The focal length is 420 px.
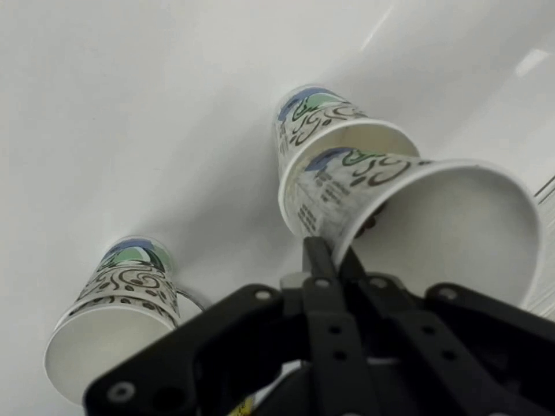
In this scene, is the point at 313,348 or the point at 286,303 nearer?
the point at 313,348

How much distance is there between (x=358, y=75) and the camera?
1.127 feet

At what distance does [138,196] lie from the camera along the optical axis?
0.356 meters

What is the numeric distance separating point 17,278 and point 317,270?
344mm

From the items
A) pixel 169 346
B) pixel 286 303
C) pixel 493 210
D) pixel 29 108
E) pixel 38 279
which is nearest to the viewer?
pixel 169 346

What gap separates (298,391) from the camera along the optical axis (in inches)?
3.43

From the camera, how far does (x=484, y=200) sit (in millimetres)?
190

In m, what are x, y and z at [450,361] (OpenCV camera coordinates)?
(0.035, 0.032, 0.089)

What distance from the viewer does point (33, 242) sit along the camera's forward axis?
14.07 inches

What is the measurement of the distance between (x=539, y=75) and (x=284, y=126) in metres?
0.239

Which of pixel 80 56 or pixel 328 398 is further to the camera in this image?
pixel 80 56

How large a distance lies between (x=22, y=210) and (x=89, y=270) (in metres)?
0.080

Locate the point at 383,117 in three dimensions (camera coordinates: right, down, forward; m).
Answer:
(0.089, -0.077, 0.367)

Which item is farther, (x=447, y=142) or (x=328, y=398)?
(x=447, y=142)

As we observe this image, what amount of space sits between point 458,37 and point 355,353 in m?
0.329

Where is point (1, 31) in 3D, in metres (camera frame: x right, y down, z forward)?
(-0.184, -0.118, 0.274)

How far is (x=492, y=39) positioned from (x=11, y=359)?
0.534m

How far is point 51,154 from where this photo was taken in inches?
12.67

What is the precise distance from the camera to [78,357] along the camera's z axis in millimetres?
269

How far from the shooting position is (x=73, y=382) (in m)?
0.272

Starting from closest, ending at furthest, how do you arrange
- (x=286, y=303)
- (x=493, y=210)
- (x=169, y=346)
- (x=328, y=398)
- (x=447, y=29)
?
(x=328, y=398), (x=169, y=346), (x=286, y=303), (x=493, y=210), (x=447, y=29)

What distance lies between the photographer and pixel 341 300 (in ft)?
0.390

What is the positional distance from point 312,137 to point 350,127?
0.025 meters
